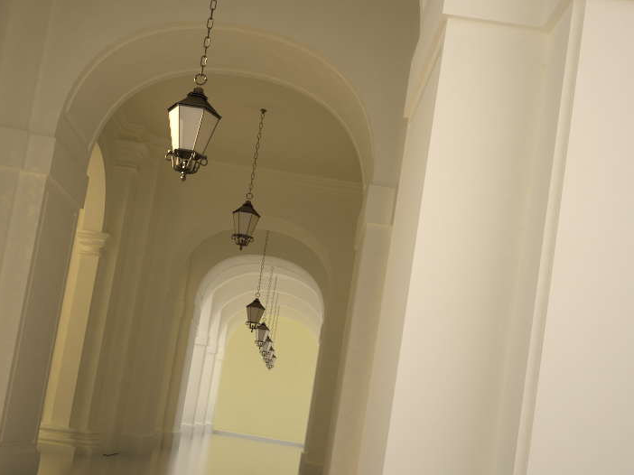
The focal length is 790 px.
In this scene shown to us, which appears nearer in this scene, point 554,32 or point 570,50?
point 570,50

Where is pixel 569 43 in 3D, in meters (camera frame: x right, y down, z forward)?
(1.22, -0.93, 4.07)

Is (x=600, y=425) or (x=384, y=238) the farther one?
(x=384, y=238)

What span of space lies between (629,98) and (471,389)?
1.59m

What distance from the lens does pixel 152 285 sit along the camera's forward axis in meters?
17.1

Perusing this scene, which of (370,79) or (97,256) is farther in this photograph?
(97,256)

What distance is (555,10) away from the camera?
426 centimetres

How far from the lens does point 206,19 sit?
933cm

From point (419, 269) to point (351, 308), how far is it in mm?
4978

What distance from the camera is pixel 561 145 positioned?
395 centimetres

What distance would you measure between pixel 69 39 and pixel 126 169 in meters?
6.74

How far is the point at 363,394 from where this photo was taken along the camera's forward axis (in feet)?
27.6

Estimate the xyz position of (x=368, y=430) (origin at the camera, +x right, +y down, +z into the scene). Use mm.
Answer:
(333, 1225, 4945)

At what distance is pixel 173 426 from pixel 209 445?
4678 mm

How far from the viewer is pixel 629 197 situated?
387 cm

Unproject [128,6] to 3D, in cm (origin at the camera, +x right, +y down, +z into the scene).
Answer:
(-215, -260, 933)

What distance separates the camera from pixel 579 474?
3.56m

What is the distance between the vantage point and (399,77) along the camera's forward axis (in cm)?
924

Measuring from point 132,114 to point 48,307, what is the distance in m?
6.90

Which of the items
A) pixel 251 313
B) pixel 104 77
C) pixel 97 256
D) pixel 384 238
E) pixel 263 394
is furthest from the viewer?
pixel 263 394

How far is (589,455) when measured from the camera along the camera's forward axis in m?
3.59

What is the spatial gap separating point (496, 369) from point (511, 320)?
0.27 meters

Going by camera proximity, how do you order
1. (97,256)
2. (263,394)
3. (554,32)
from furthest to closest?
(263,394) → (97,256) → (554,32)
